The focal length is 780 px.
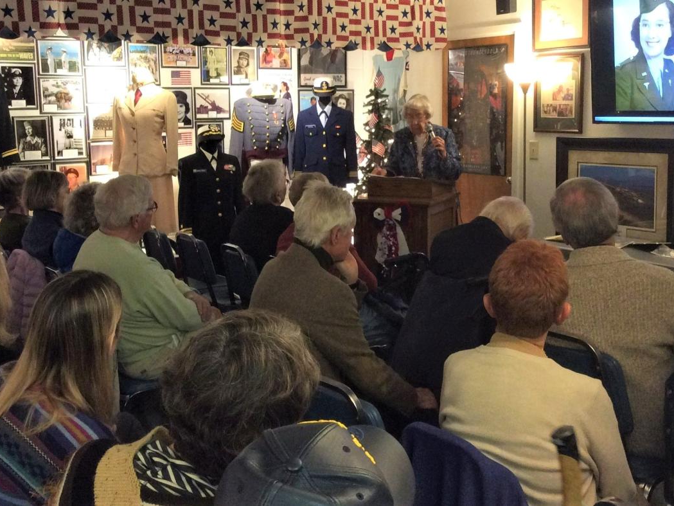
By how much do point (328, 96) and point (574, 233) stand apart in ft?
14.7

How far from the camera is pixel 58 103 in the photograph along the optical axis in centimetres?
616

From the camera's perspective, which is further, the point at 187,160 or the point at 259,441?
the point at 187,160

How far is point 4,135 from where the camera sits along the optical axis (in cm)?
581

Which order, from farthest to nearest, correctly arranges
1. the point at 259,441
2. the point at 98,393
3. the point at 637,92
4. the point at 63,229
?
the point at 637,92 > the point at 63,229 > the point at 98,393 > the point at 259,441

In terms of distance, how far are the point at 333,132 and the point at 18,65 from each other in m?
2.63

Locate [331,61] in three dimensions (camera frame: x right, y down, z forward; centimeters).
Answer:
(-5, -192, 779)

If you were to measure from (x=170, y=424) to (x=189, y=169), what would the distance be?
478 centimetres

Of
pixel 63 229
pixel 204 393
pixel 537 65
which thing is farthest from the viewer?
pixel 537 65

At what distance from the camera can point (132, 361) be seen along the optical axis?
9.65 feet

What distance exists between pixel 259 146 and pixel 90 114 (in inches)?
57.9

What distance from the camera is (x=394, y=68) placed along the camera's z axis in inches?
321

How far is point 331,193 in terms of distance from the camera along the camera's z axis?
280cm

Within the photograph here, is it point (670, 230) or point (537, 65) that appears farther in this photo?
point (537, 65)

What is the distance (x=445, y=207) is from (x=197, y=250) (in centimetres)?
194

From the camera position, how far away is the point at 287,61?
7.49 m

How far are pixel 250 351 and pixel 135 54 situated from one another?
5.81 m

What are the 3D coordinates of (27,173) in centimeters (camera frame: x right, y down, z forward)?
(-176, -45, 438)

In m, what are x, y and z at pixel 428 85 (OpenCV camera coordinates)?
(0.90, -1.63, 7.62)

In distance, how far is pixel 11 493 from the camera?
1.66 metres

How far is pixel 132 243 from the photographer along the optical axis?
9.98 ft

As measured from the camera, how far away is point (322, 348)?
8.08 ft
